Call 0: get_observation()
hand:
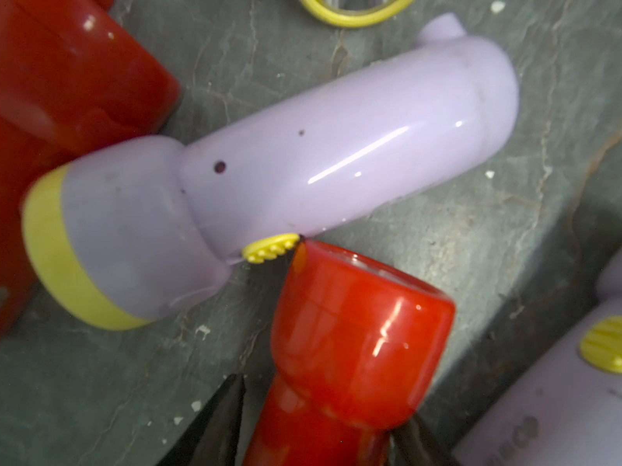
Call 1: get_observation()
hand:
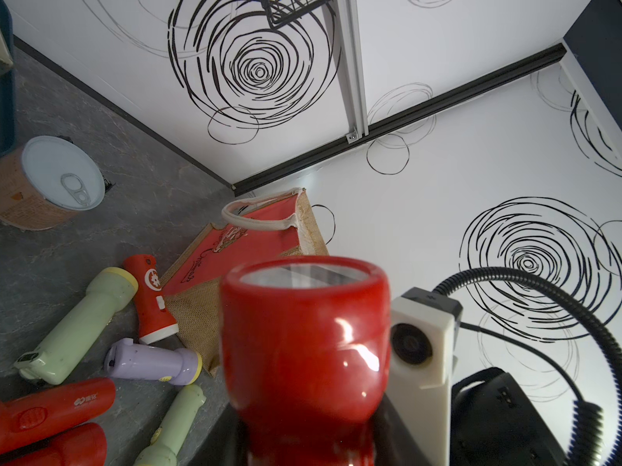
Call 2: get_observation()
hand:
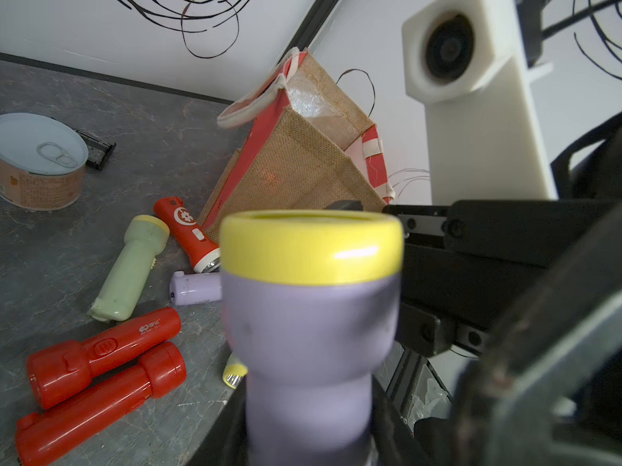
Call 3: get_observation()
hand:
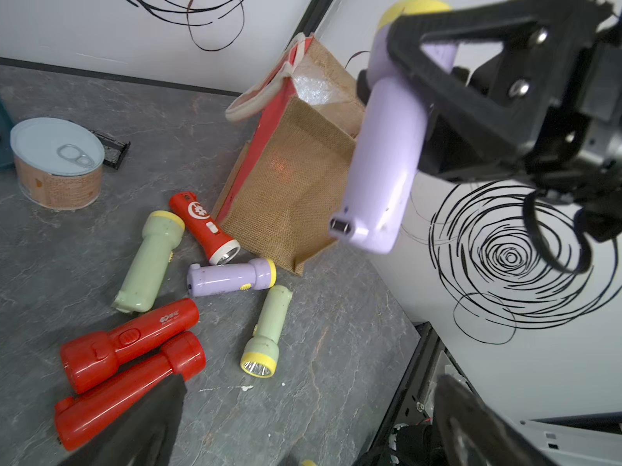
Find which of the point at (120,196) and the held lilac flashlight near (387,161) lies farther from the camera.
the point at (120,196)
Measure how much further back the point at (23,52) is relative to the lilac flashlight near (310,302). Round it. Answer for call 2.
33 centimeters
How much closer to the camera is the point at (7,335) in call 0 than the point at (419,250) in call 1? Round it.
59 centimeters
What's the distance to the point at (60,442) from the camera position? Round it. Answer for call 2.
20 centimeters
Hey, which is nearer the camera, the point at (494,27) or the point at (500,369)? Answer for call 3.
the point at (494,27)
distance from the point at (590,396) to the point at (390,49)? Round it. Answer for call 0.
12 centimeters
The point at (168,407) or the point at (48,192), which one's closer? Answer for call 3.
the point at (168,407)
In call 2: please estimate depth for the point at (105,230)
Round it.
33 centimeters
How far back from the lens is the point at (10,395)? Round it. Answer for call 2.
22 centimeters
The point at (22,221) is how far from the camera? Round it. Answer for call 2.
28 centimeters
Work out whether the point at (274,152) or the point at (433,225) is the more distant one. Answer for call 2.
the point at (274,152)
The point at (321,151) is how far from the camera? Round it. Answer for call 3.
33 centimeters
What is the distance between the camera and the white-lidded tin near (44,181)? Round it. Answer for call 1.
25 centimeters
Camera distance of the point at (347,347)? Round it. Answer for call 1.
6 centimeters
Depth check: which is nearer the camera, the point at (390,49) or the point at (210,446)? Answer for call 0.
the point at (210,446)
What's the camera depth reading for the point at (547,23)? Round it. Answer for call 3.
11 centimeters
